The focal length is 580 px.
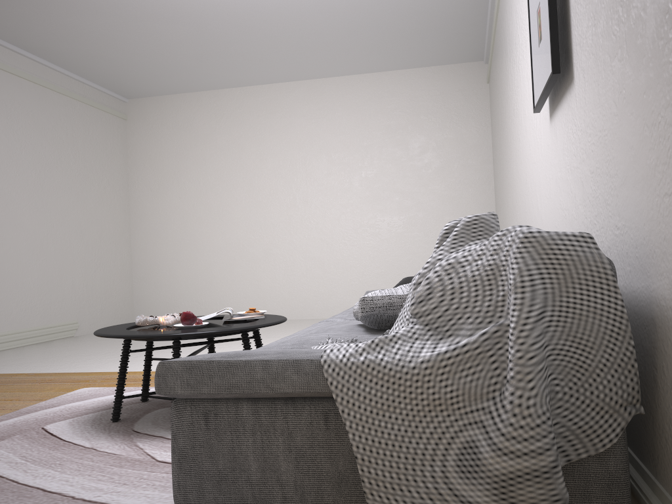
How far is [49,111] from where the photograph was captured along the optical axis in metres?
6.76

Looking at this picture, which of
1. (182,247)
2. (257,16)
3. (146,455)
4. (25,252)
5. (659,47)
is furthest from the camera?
(182,247)

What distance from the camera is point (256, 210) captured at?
794cm

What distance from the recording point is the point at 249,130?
26.1 ft

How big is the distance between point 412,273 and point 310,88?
9.29ft

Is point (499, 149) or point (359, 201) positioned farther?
point (359, 201)

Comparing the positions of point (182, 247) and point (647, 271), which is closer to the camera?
point (647, 271)

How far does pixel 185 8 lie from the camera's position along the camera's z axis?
552 centimetres

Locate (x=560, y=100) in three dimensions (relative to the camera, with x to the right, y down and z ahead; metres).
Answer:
(0.80, -0.61, 2.32)

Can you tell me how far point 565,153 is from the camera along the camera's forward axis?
227cm

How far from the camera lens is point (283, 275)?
7.86 metres

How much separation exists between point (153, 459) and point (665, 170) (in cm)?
195

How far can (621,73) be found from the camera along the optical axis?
1.45 metres

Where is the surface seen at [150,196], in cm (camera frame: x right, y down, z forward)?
(-295, -79, 823)

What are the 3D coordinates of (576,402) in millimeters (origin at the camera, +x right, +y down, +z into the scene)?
(468, 323, 1253)

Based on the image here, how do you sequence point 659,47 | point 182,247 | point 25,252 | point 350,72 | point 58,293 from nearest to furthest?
point 659,47 → point 25,252 → point 58,293 → point 350,72 → point 182,247

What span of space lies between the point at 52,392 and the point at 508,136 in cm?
383

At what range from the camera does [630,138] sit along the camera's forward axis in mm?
1390

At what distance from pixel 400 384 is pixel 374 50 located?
618 cm

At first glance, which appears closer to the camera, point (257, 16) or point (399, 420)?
point (399, 420)

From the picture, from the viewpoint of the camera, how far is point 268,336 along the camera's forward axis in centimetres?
607

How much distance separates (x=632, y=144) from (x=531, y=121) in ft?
6.54

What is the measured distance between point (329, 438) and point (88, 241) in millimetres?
6870
